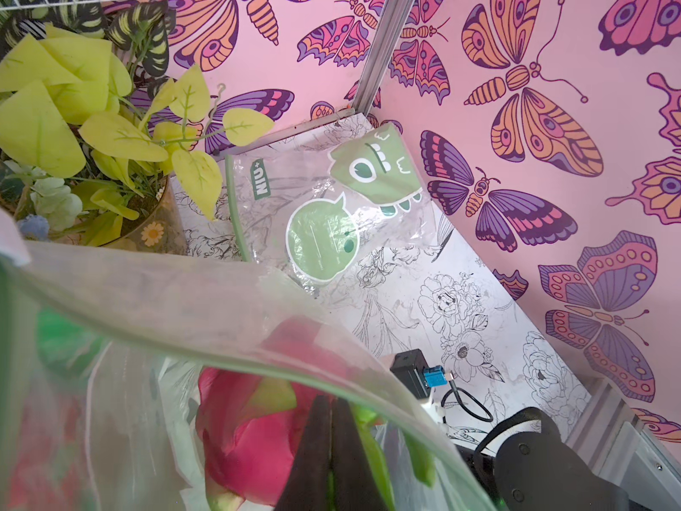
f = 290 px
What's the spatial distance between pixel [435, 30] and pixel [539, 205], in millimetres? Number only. 347
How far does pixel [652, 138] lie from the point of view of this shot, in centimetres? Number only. 36.9
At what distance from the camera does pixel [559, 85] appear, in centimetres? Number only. 41.7
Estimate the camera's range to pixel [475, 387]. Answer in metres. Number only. 0.482
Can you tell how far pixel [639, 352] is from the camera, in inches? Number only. 19.1
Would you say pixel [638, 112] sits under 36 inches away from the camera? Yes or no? yes
